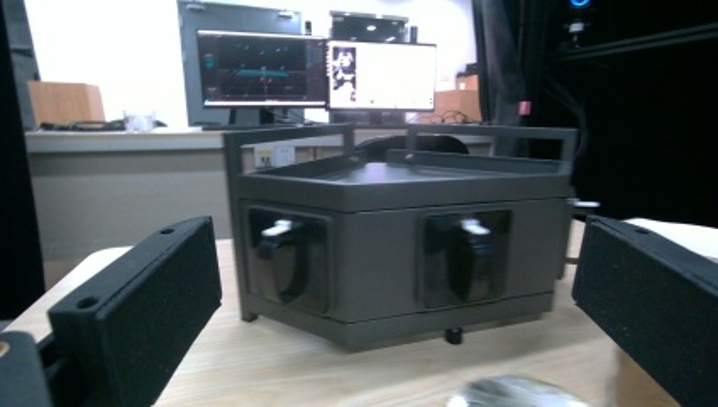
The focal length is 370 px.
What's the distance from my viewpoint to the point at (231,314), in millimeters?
Depth: 293 millimeters.
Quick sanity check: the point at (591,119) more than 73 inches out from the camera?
no
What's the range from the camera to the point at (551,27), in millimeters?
1461 millimeters or so.
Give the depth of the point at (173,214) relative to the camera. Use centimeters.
Close to 159.1 centimeters.
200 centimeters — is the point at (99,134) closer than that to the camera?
yes
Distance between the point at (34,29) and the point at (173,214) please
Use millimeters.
Looks like 2952 millimeters.
